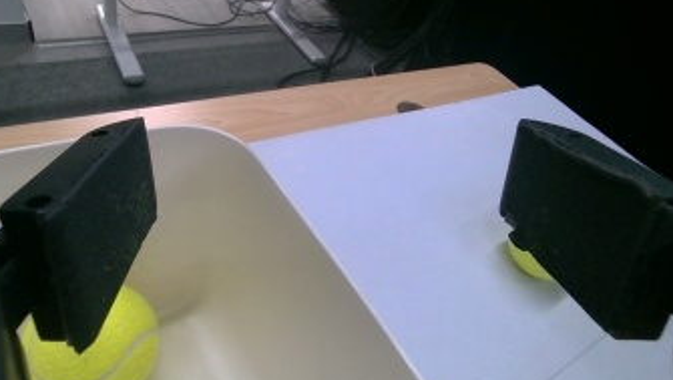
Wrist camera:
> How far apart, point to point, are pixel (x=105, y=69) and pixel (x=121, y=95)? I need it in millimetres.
158 millimetres
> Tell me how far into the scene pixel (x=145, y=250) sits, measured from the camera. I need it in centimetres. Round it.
24 centimetres
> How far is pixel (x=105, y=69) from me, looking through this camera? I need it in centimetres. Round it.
148 centimetres
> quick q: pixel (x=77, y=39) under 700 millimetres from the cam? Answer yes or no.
no
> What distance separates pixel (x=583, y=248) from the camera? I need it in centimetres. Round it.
9 centimetres
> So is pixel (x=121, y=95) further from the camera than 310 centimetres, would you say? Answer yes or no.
no
